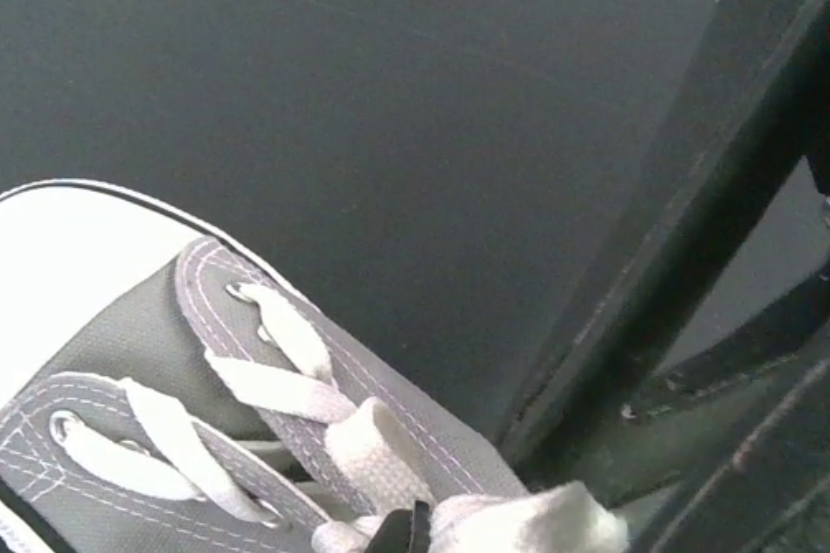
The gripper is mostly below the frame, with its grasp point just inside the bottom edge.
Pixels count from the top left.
Q: Within 40 millimetres, is the end effector aimed at the sneaker @ 188,453? Answer yes or no.
A: No
Q: Compute the distance along the gripper's forward axis from the finger tips to the sneaker @ 188,453.
A: 33 millimetres
